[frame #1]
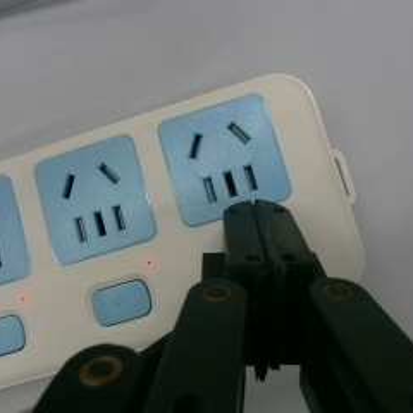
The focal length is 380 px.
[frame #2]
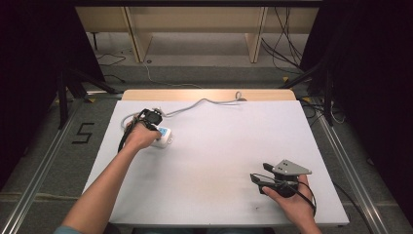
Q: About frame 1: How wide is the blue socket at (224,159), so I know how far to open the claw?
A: Something like 3.4 cm.
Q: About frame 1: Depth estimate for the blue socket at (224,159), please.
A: 11.3 cm from the camera.
